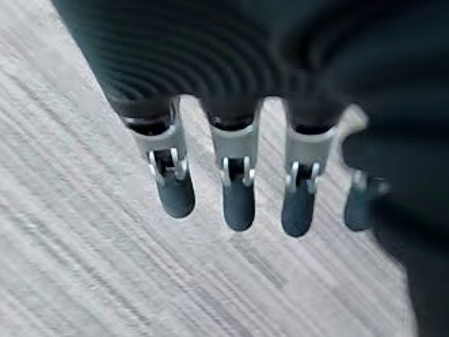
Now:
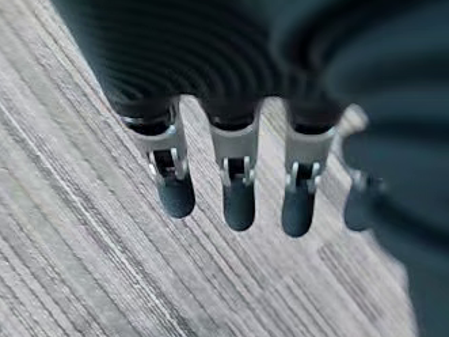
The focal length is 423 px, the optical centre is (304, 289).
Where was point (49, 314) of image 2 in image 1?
[28, 319]
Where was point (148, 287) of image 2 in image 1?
[101, 288]
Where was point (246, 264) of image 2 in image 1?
[176, 260]
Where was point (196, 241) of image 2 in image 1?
[133, 248]
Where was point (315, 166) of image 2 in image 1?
on the gripper
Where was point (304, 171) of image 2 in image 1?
on the gripper
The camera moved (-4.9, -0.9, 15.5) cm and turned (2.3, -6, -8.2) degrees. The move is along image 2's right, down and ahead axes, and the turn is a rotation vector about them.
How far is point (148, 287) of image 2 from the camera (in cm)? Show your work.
Match in image 1: (101, 288)
Lens distortion: small
Corrected for the turn = (101, 288) rotated by (-2.3, 6, 8.2) degrees = (154, 280)
Shift in y = 280 - 287 = -7 px, too small to triangulate
Estimated depth ≈ 43.1 cm
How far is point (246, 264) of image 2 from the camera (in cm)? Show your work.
Match in image 1: (176, 260)
Lens distortion: small
Corrected for the turn = (176, 260) rotated by (-2.3, 6, 8.2) degrees = (227, 263)
Shift in x = 227 - 246 = -19 px
Pixels from centre = 227 - 304 = -77 px
Depth = (focal length * move right - pixels from centre * move ahead) / shift = (423 * (-4.9) - (-77) * 15.5) / (-19) = (-2072.7 - (-1193.5)) / (-19) = -879.2 / (-19) = 46.3 cm
